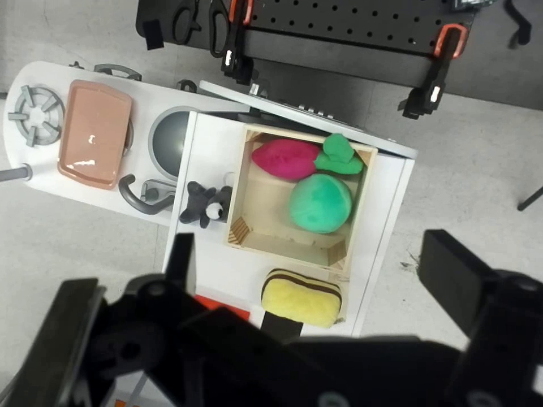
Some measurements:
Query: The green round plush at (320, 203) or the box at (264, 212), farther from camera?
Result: Probably the box.
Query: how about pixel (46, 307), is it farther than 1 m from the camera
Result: Yes
